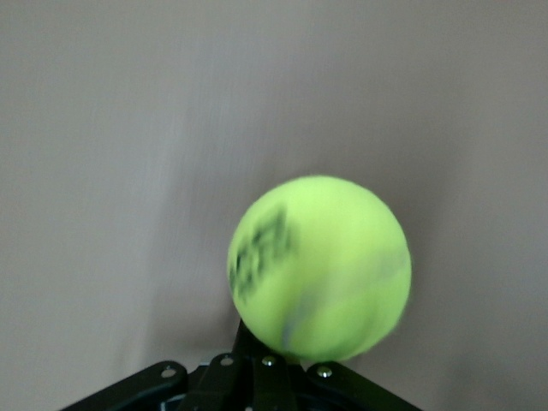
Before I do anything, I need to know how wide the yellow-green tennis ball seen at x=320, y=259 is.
0.067 m
